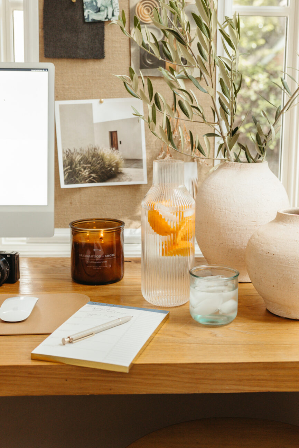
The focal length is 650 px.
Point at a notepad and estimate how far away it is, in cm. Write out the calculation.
Position in the image: (106, 341)
Edges: (31, 355), (167, 318)
Size in pixels = √((167 - 31)² + (355 - 318)²) = 141 px
Actual size ≈ 22.3 cm
Distance from the camera = focal length · actual size / size in pixels = 650 · 22.3 / 141 = 102.8 cm
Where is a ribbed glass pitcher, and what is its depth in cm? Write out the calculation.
Position in the image: (167, 236)
Edges: (165, 306), (170, 159)
Size in pixels = √((170 - 165)² + (306 - 159)²) = 147 px
Actual size ≈ 26.6 cm
Distance from the camera = focal length · actual size / size in pixels = 650 · 26.6 / 147 = 117.6 cm
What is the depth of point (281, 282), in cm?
108.6
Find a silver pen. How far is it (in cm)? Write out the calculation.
Position in the image: (95, 330)
Edges: (62, 343), (132, 316)
Size in pixels = √((132 - 62)² + (343 - 316)²) = 75 px
Actual size ≈ 12.0 cm
Distance from the camera = focal length · actual size / size in pixels = 650 · 12.0 / 75 = 104.0 cm
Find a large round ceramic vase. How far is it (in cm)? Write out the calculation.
Position in the image: (235, 211)
Edges: (211, 263), (258, 163)
Size in pixels = √((258 - 211)² + (263 - 163)²) = 110 px
Actual size ≈ 21.1 cm
Distance from the camera = focal length · actual size / size in pixels = 650 · 21.1 / 110 = 124.7 cm
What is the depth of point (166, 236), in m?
1.181
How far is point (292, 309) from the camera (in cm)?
111.6
